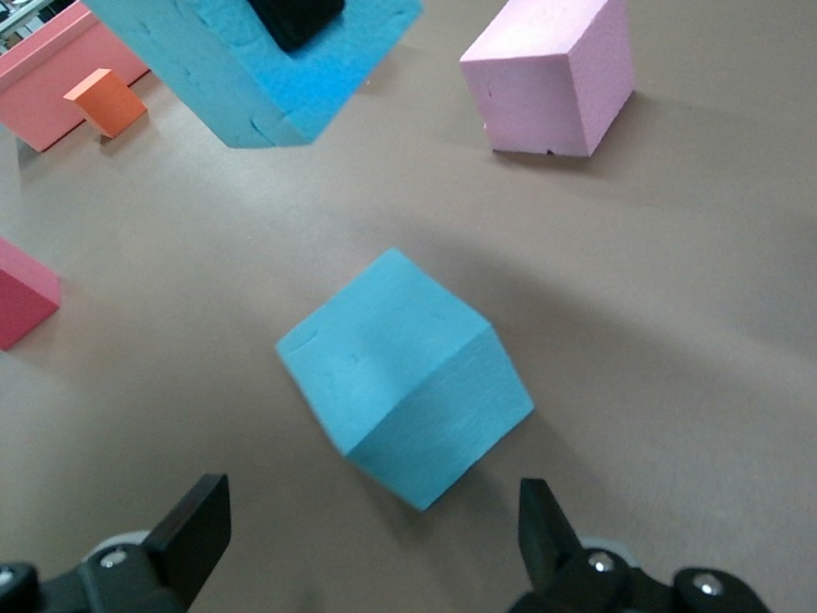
Am I to the right of the red block near (29,286), meaning I should slide left? (yes/no) Answer: yes
Vertical misalignment, gripper frame, to the red block near (29,286): how much and which way (inches)? Answer: Jog 1.9 inches up.
remaining gripper advance to the red block near (29,286) (inches)? Answer: Estimated 10.2 inches.
